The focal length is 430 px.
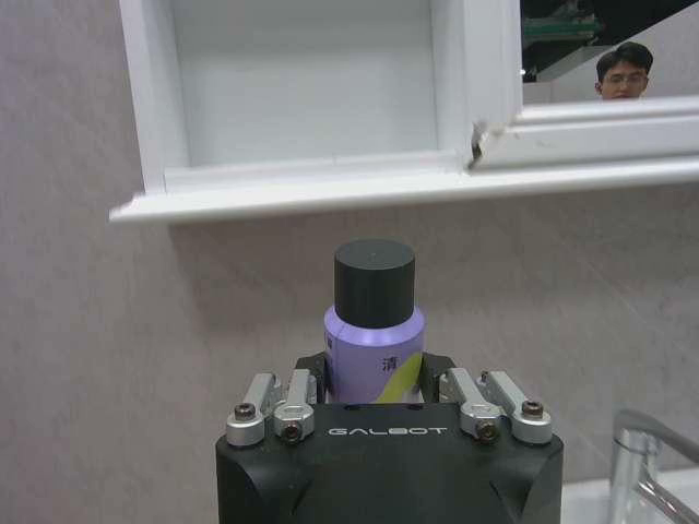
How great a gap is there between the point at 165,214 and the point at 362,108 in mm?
240

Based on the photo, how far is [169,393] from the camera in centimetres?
48.1

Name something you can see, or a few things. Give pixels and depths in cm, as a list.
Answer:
- purple bottle (374, 353): 18.2 cm

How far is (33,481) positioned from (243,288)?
32.5cm

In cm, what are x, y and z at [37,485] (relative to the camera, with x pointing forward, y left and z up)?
(48.2, 35.5, -24.6)

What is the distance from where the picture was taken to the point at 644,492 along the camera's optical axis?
0.434 metres

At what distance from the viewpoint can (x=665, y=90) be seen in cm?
41.7

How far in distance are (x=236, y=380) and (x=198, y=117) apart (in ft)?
0.948

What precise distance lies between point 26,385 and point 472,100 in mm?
543

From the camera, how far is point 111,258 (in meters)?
0.459

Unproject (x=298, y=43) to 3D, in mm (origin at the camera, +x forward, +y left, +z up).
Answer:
(449, 55, 237)

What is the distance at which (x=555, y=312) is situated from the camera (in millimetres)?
508

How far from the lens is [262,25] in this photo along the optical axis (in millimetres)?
444

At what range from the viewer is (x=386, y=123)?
1.526 ft

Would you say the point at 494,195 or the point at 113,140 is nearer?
the point at 494,195

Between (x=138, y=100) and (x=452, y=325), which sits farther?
(x=452, y=325)

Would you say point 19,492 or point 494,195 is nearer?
point 494,195

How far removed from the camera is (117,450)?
1.590ft
